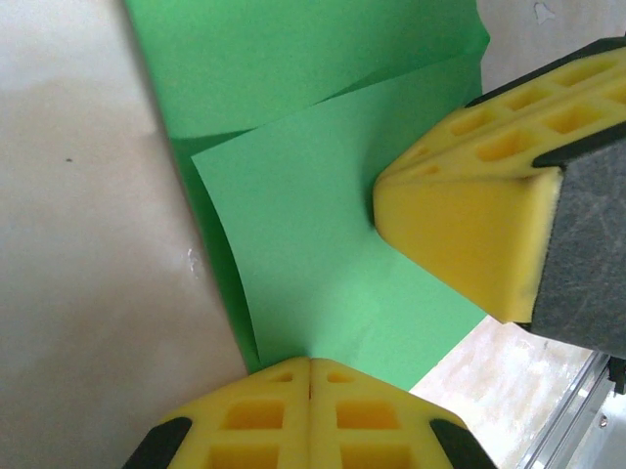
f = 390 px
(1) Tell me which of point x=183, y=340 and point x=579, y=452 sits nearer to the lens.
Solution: point x=183, y=340
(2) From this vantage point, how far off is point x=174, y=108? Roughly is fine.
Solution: 6 centimeters
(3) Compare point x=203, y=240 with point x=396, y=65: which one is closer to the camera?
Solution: point x=203, y=240
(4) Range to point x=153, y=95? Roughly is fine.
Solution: 6 centimeters
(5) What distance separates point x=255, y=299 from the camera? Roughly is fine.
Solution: 8 centimeters
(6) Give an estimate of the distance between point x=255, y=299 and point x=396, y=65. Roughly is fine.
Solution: 7 centimeters
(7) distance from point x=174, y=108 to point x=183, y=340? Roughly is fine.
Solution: 4 centimeters
